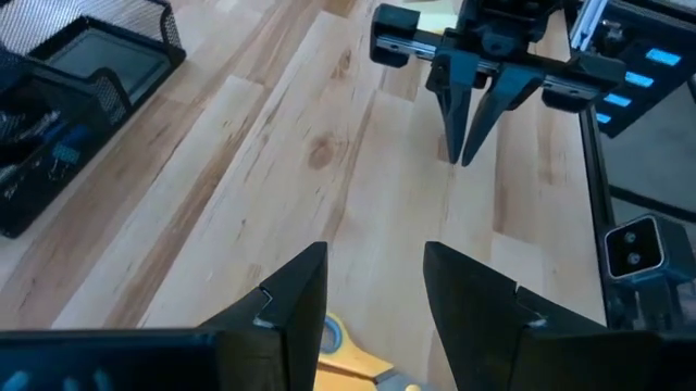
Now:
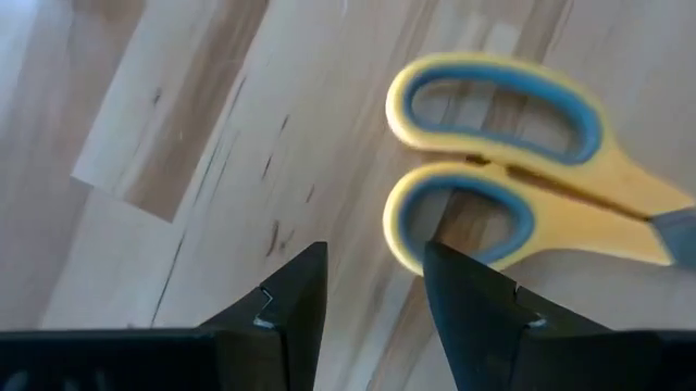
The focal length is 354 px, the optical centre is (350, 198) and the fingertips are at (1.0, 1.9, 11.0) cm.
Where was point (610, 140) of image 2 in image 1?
[346, 337]
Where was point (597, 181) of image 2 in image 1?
[344, 361]
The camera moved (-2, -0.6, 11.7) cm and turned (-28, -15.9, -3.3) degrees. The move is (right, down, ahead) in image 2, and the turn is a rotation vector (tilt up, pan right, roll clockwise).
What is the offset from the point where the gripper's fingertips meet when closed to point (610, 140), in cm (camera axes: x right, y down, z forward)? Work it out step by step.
In image 1: (346, 337)
Lens distortion: small
Without the rotation = (346, 337) rotated by (28, 15.9, 3.3) degrees = (443, 160)
Parallax in x = 443 - 610 = -167 px
Pixels from centre = 443 - 350 = 93 px
Depth = (focal length * move right - pixels from centre * move ahead) / parallax = (354 * (-2) - 93 * 11.7) / (-167) = (-708 - 1088.1) / (-167) = -1796.1 / (-167) = 10.8 cm
Right of the camera ≈ 8.1 cm
Down from the camera ≈ -1.8 cm
Offset = (right, down, depth) - fingertips = (8.1, -1.8, 10.8) - (1.0, 1.9, 11.0) = (7.1, -3.7, -0.2) cm
Between the fingers? no
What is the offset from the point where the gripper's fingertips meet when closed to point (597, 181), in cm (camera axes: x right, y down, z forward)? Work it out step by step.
In image 1: (344, 361)
Lens distortion: small
Without the rotation = (344, 361) rotated by (28, 15.9, 3.3) degrees = (438, 181)
Parallax in x = 438 - 597 = -159 px
Pixels from centre = 438 - 350 = 88 px
Depth = (focal length * move right - pixels from centre * move ahead) / parallax = (354 * (-2) - 88 * 11.7) / (-159) = (-708 - 1029.6) / (-159) = -1737.6 / (-159) = 10.9 cm
Right of the camera = (x - centre x) * depth / focal length = (597 - 350) * 10.9 / 354 = 7.6 cm
Down from the camera = (y - centre y) * depth / focal length = (181 - 198) * 10.9 / 354 = -0.5 cm
Offset = (right, down, depth) - fingertips = (7.6, -0.5, 10.9) - (1.0, 1.9, 11.0) = (6.6, -2.4, -0.1) cm
Between the fingers? no
